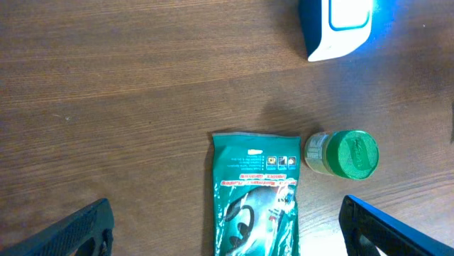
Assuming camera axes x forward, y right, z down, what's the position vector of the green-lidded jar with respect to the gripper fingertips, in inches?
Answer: (8.1, 5.9, -0.1)
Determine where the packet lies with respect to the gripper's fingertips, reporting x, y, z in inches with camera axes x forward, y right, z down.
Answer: (9.6, 1.7, 0.5)
